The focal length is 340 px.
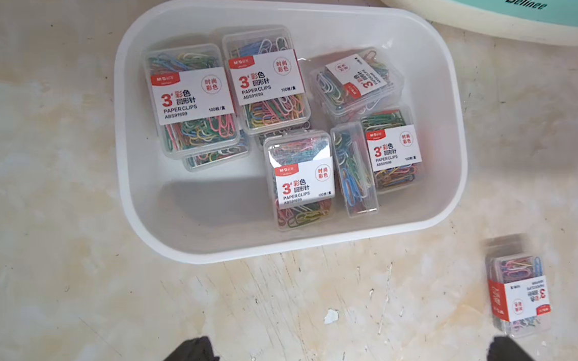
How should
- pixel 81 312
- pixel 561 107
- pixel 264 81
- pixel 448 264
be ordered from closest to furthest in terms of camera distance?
pixel 264 81, pixel 81 312, pixel 448 264, pixel 561 107

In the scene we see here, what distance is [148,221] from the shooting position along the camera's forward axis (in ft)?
0.754

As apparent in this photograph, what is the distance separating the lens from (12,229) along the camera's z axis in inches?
10.73

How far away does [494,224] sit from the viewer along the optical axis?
0.320 meters

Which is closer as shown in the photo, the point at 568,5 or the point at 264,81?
the point at 264,81

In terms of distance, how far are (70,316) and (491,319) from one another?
35.3cm

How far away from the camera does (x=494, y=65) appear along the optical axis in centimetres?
33.5

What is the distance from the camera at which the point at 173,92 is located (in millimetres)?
239

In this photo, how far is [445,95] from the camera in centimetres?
26.3

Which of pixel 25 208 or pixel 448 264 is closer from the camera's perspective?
pixel 25 208

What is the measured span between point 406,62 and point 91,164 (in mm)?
267

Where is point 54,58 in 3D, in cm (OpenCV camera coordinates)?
(-17.2, -8.6, 28.4)

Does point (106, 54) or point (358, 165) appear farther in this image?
point (106, 54)

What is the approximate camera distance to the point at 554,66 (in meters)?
0.345

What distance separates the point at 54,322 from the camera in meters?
0.271

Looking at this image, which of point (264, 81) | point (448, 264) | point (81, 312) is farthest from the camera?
point (448, 264)

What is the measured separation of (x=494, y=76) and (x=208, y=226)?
1.044 ft

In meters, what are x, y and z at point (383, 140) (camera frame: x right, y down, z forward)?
(0.082, -0.033, 0.283)

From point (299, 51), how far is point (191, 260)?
0.584 ft

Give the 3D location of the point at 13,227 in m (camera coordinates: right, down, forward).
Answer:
(-0.188, 0.030, 0.273)

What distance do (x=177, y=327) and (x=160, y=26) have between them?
0.203 m

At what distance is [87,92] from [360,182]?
0.217m

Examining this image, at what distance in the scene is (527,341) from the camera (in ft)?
1.031
